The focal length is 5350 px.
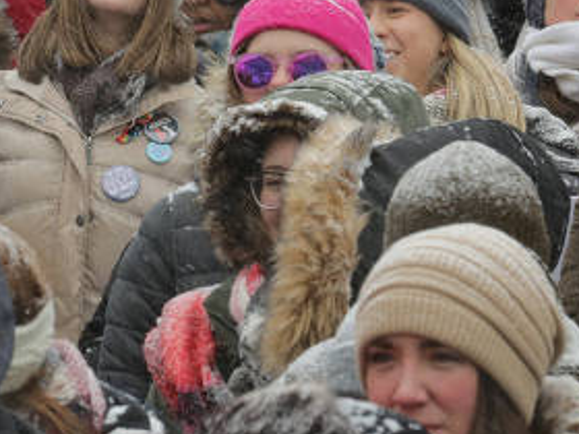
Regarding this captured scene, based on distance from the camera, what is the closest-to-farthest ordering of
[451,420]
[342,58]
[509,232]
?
[451,420], [509,232], [342,58]

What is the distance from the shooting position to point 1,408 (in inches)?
350

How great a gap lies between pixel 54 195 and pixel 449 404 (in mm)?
5480

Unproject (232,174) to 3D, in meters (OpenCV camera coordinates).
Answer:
(-0.12, -0.09, 11.11)

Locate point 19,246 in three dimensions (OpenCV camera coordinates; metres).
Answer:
(-0.48, 0.05, 9.59)

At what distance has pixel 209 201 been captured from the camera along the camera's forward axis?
11085 millimetres

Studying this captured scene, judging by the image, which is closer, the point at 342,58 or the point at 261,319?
the point at 261,319

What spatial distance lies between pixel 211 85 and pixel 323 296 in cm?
342

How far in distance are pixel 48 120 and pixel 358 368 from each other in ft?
17.1

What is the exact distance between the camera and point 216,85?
13.3 meters

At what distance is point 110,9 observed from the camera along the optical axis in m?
14.2

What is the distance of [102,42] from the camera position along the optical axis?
14170 millimetres

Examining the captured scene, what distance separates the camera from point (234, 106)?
11971mm

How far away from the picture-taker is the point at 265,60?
12.7m

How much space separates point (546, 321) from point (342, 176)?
1576 mm

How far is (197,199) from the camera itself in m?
11.9

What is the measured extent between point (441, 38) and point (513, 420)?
18.5 ft

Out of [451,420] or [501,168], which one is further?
[501,168]

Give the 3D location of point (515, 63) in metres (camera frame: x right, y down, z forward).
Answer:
(0.62, -0.42, 14.70)

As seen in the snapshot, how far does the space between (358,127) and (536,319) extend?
6.31 ft

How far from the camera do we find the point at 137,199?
45.3 ft

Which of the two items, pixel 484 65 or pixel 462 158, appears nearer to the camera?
pixel 462 158

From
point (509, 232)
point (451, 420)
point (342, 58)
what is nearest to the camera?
point (451, 420)
